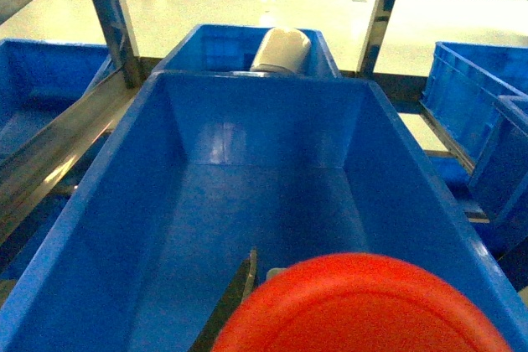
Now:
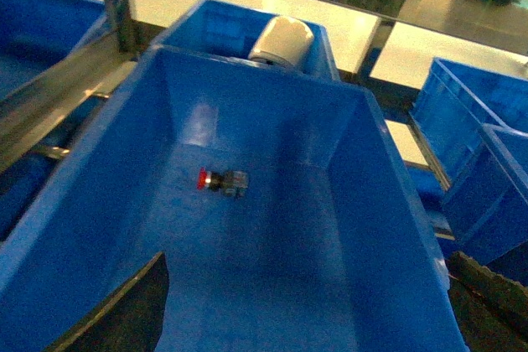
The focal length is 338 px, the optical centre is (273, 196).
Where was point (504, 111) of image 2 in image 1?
[520, 85]
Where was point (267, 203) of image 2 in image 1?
[286, 210]
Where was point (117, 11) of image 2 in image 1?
[120, 50]
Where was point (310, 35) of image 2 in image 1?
[307, 41]
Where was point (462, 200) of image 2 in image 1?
[490, 179]
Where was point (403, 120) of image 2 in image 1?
[415, 110]
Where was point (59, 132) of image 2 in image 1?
[78, 172]
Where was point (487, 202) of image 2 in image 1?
[518, 176]
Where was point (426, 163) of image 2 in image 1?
[446, 149]
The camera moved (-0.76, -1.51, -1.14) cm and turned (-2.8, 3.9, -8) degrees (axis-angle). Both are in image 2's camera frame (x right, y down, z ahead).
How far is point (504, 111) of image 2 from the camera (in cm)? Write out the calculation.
Same point in image 1: (520, 85)
Lens distortion: small
Without the rotation = (520, 85) rotated by (2.8, -3.9, 8) degrees = (503, 105)
Disparity in y = 105 - 111 = -6 px, too small to triangulate
Depth: about 100.7 cm
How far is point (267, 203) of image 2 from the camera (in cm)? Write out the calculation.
Same point in image 1: (286, 210)
Lens distortion: small
Without the rotation = (286, 210) rotated by (2.8, -3.9, 8) degrees = (262, 194)
Disparity in y = 194 - 203 = -9 px, too small to triangulate
Depth: about 55.9 cm
